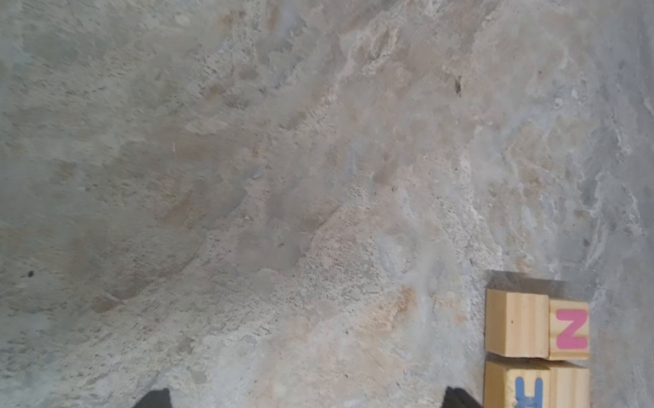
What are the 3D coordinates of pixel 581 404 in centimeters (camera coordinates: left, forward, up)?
(-13.6, 20.6, -10.0)

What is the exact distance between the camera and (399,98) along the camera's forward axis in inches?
7.70

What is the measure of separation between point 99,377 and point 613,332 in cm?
28.4

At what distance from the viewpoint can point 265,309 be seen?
16.0cm

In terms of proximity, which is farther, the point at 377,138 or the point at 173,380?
the point at 377,138

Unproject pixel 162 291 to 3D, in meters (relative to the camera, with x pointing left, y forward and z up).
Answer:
(0.067, 0.145, -0.033)

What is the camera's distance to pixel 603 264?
0.794 ft

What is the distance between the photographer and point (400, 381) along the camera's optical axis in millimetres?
182

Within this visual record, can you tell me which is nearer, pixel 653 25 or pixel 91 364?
pixel 91 364

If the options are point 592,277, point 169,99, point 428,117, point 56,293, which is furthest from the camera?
point 592,277

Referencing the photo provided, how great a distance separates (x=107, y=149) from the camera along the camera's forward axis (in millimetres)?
142

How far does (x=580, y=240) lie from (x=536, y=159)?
5.5 cm

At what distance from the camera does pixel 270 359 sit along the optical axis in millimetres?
159

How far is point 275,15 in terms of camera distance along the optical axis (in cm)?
17.3

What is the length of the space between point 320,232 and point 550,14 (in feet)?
0.683

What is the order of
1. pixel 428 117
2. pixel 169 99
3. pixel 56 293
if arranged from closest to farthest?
pixel 56 293 < pixel 169 99 < pixel 428 117

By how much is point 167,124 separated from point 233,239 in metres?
0.053

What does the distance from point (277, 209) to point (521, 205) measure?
14.6cm

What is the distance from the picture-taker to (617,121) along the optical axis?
260mm

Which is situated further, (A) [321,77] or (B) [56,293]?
(A) [321,77]

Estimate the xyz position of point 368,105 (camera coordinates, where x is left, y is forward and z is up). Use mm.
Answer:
(-20, 188, 47)

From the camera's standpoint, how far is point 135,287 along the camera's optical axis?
0.466 ft

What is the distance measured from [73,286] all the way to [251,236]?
69 millimetres
